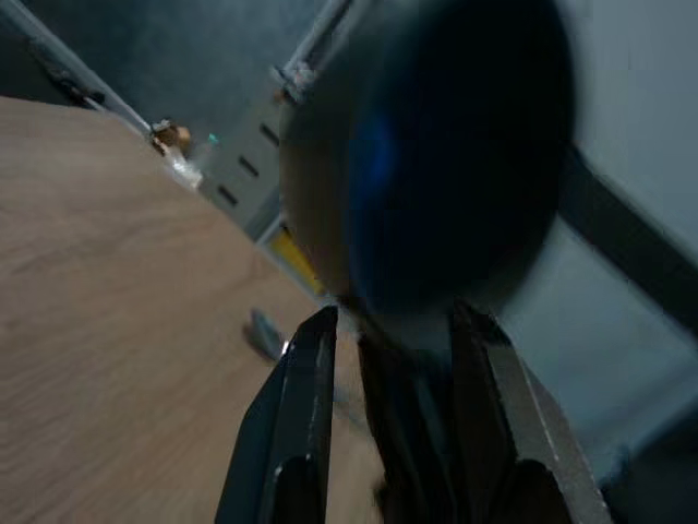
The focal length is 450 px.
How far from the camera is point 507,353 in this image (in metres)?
0.083

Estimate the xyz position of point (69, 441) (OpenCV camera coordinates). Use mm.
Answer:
(-160, 101, 249)

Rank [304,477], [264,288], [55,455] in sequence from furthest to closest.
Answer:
[264,288] → [55,455] → [304,477]

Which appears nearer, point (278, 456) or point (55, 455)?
point (278, 456)

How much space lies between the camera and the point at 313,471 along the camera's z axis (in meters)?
0.067

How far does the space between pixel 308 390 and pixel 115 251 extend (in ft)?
1.224

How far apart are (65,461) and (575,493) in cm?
26.9

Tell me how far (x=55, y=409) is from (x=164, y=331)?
10.6 cm

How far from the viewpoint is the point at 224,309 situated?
426mm

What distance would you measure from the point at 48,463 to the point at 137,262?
19.7cm

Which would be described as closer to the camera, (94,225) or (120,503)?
(120,503)

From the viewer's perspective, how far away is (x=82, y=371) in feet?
0.938

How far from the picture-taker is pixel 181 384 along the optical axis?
1.078 feet

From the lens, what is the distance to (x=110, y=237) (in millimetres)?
399

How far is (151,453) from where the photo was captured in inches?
10.79

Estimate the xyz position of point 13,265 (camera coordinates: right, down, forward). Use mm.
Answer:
(-240, 2, 312)

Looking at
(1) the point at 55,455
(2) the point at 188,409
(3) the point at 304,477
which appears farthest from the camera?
(2) the point at 188,409

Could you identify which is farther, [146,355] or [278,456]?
[146,355]

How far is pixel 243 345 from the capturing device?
404mm

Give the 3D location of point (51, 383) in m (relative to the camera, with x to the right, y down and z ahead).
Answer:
(-0.182, 0.073, 0.267)

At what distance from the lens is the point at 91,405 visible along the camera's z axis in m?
0.273

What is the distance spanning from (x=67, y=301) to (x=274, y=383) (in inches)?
12.01

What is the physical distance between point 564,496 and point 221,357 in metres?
0.345
